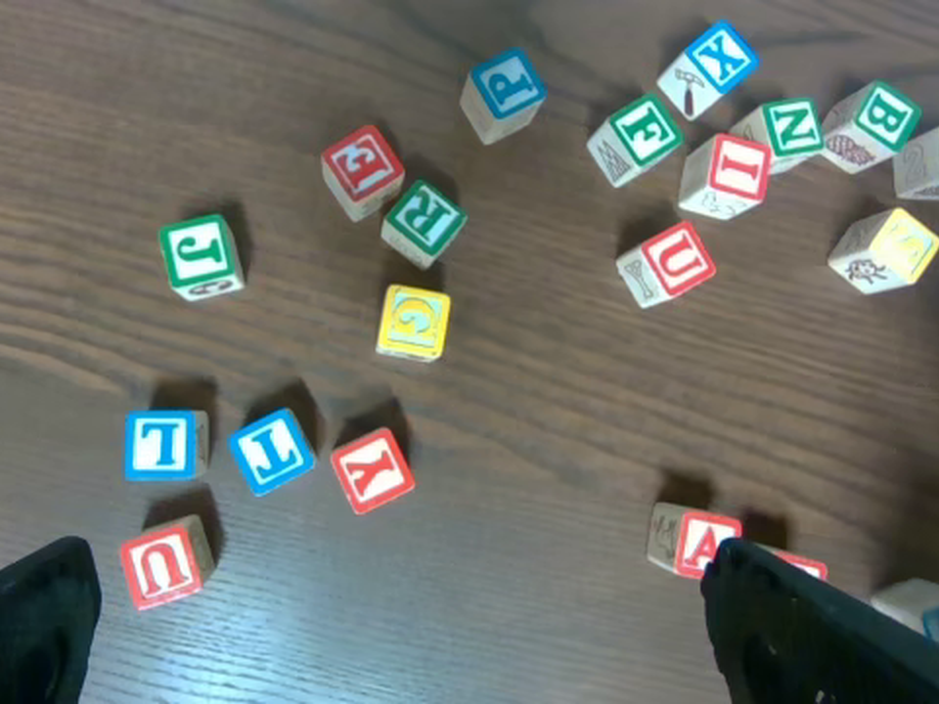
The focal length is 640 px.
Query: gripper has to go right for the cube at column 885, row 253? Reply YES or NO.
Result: YES.
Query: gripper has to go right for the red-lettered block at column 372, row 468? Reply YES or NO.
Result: NO.
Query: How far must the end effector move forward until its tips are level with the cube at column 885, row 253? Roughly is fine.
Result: 24 cm.
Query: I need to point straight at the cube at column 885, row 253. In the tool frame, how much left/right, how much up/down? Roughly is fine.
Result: Right: 25 cm, down: 2 cm.
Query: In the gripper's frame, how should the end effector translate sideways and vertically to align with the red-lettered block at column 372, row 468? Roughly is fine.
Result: Left: 1 cm, down: 10 cm.
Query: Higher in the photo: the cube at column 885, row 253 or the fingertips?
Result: The cube at column 885, row 253.
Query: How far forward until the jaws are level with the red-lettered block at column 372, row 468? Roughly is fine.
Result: 16 cm.
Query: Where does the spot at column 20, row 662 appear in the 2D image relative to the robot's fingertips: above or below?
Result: Below.
